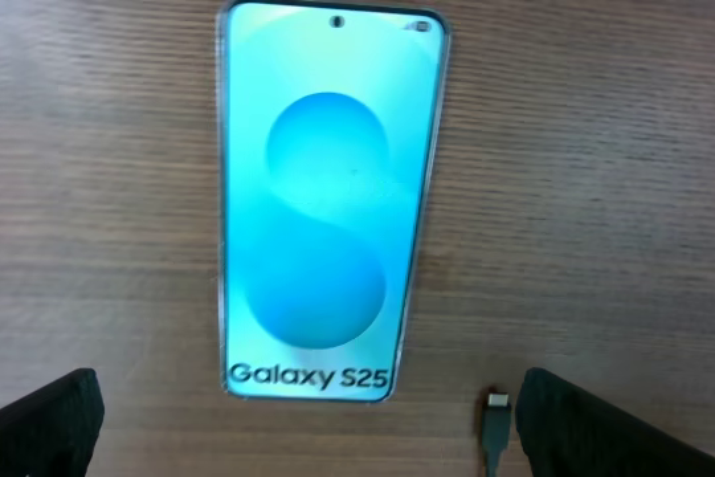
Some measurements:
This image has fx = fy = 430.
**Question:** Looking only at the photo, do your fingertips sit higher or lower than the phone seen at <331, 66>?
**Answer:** lower

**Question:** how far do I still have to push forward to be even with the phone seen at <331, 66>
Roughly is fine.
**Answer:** 3 in

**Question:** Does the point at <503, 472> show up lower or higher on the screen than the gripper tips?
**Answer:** lower

